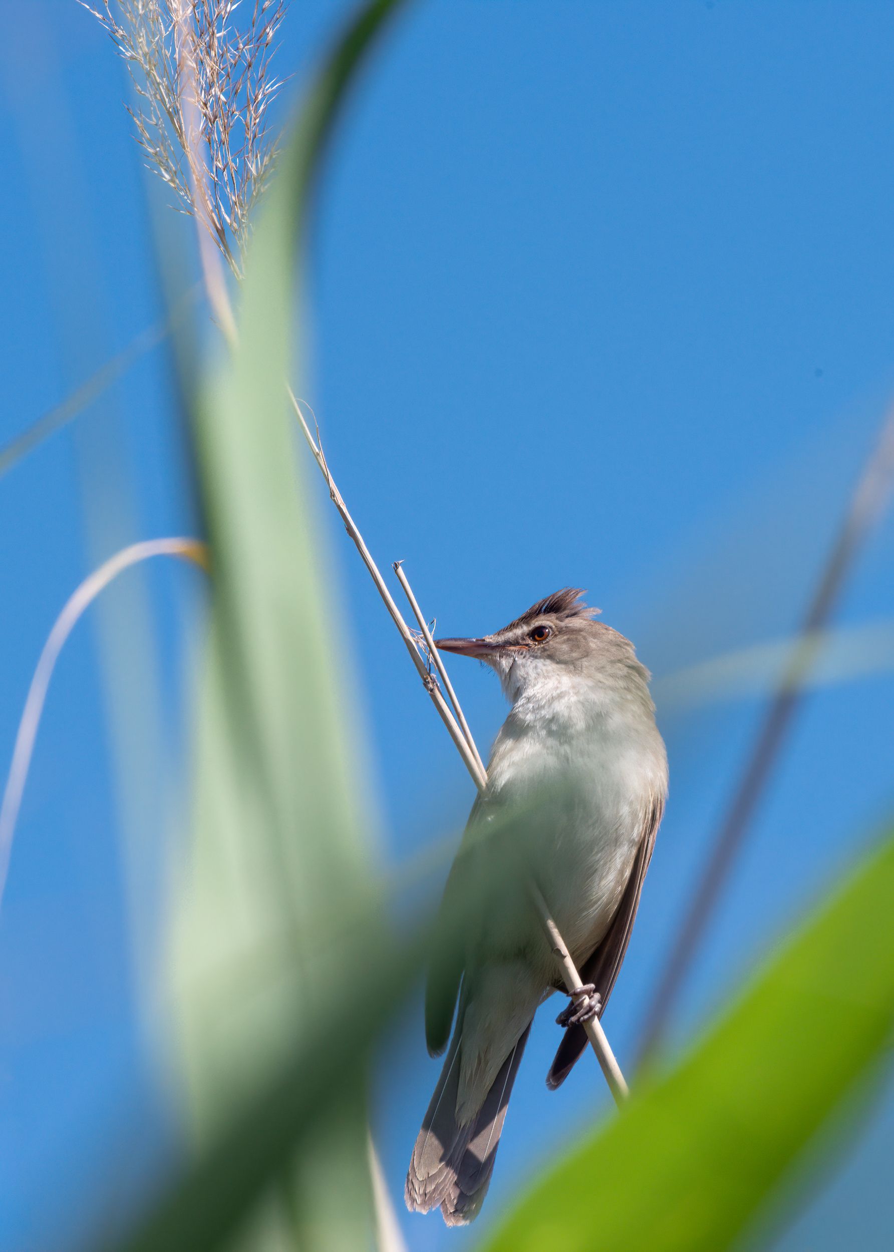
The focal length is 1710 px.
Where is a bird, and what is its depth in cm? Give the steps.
Position in the image: (570, 863)
Opposite edges: (450, 1223), (595, 612)
Size in the image = sqrt((595 - 450)**2 + (1223 - 612)**2) = 628 px
Real size ~ 17.0 cm
Depth = focal length * real size / size in the image = 1710 * 17.0 / 628 = 46.3 cm
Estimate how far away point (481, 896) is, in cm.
19.4
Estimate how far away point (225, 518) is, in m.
0.211
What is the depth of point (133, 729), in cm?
21.5
